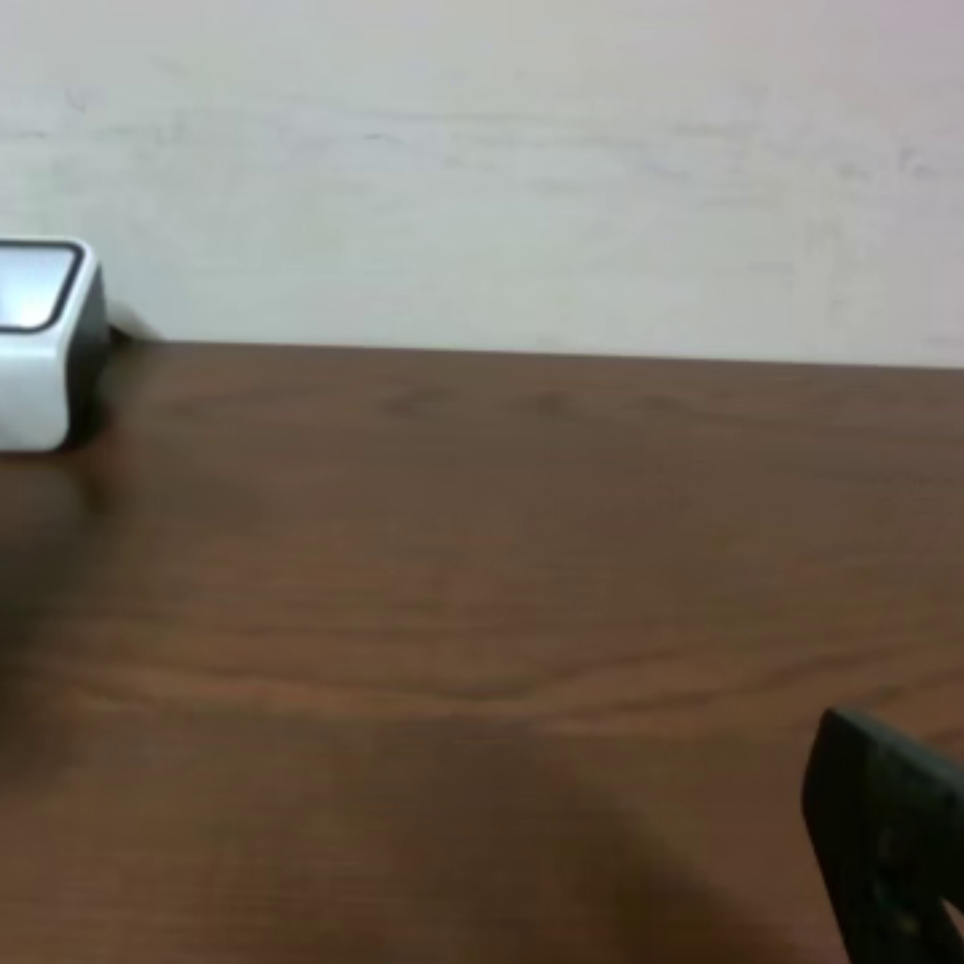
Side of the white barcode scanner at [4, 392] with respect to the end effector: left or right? Left.
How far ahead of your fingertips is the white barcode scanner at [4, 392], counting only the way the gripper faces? 35.7cm.
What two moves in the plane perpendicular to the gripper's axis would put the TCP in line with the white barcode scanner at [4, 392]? Left 18.7cm and down 7.6cm.
